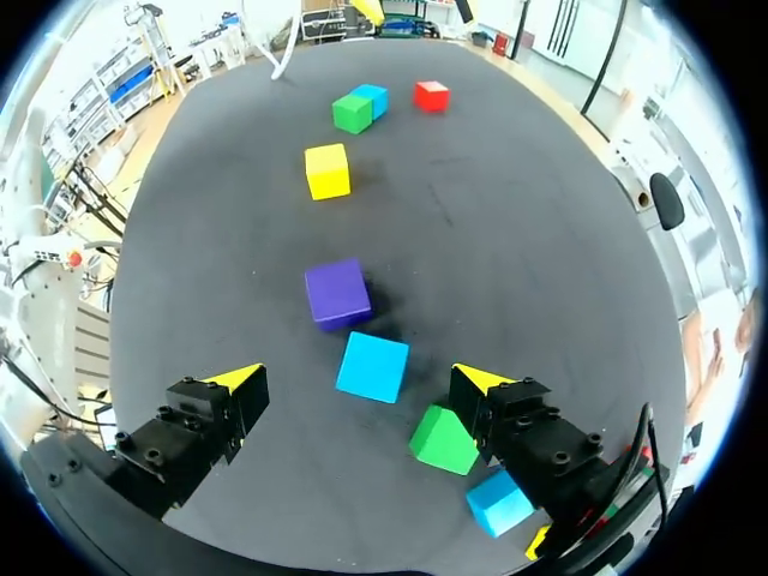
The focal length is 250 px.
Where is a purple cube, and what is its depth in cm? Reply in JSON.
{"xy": [336, 293], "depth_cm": 13.1}
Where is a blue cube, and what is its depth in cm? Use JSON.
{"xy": [373, 366], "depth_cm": 11.6}
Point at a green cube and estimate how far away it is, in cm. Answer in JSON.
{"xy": [442, 439], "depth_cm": 10.1}
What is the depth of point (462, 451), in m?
0.10
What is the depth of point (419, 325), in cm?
15.4
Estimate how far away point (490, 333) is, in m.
0.15
